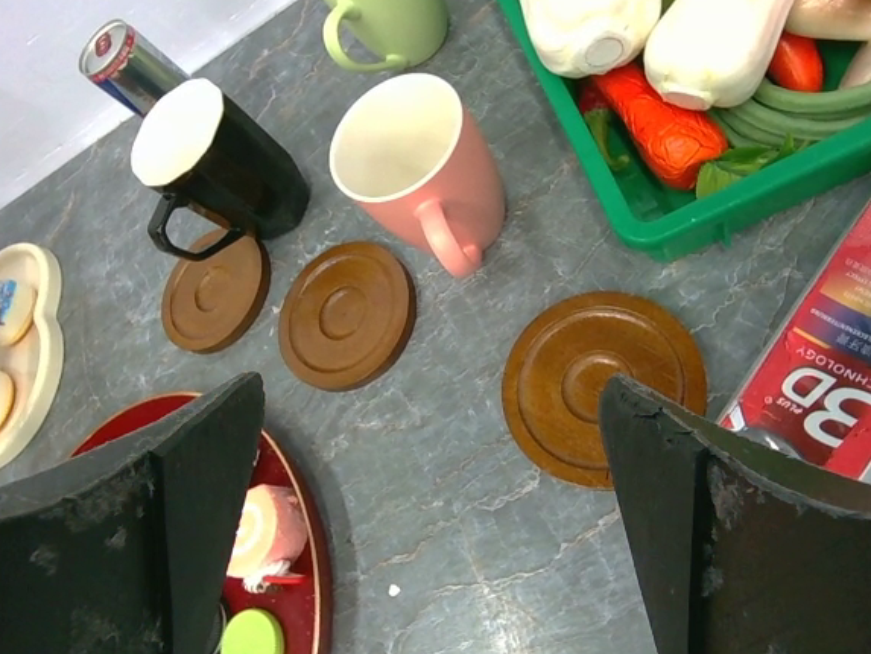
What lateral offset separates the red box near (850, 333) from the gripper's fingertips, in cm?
18.2 cm right
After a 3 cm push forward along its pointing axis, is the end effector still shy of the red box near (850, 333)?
yep
